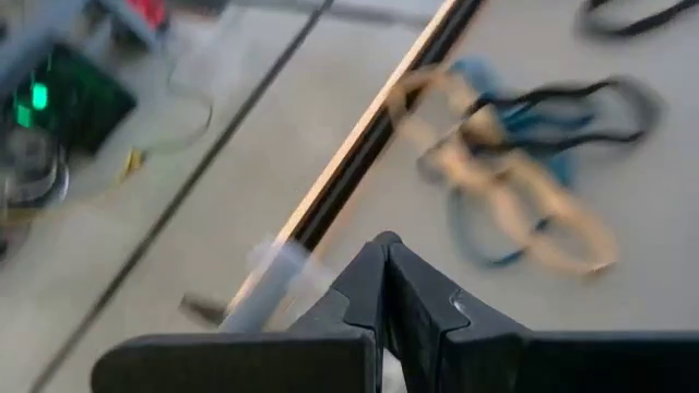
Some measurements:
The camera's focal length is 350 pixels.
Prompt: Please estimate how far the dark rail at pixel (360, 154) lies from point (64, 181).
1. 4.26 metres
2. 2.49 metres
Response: 2

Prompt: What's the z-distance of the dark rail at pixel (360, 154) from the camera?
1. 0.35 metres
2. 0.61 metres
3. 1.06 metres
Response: 1

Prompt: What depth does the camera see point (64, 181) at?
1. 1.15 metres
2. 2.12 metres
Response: 2

